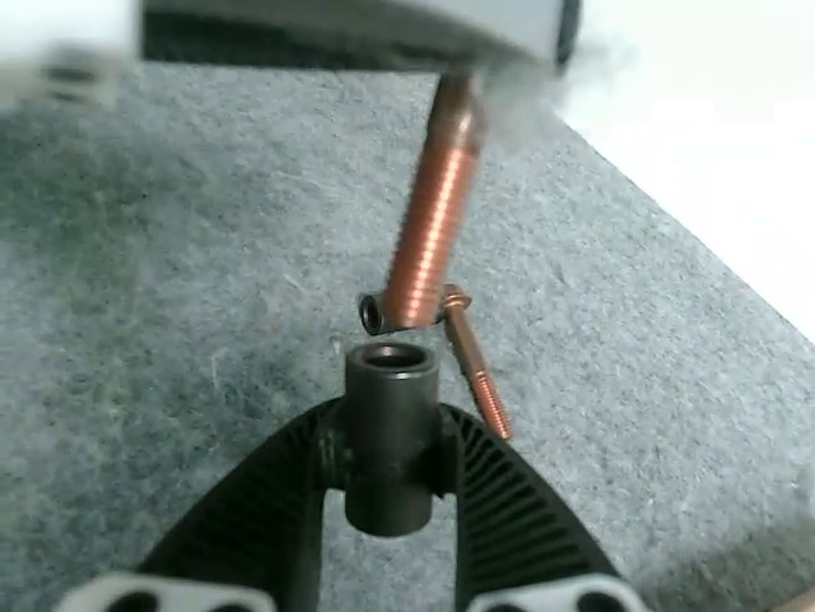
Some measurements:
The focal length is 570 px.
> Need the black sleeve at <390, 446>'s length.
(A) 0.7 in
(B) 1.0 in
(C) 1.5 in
C
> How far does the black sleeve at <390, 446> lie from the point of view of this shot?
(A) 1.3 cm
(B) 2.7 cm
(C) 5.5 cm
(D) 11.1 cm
D
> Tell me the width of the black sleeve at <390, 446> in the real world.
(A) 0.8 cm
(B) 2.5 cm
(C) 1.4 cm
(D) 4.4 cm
B
